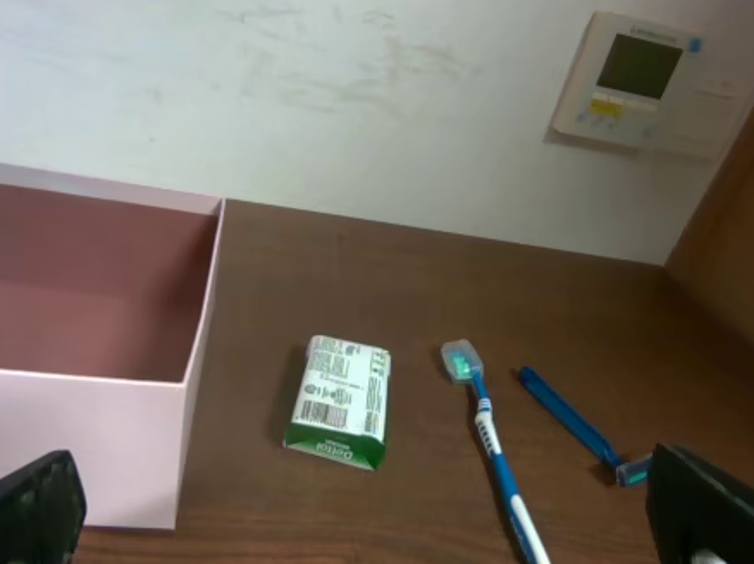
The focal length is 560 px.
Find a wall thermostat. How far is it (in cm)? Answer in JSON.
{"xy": [636, 69], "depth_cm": 58.4}
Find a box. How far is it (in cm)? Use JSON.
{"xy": [73, 380], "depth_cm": 20.9}
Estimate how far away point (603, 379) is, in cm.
46.4
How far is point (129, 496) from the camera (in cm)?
24.7
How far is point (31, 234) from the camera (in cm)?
37.6
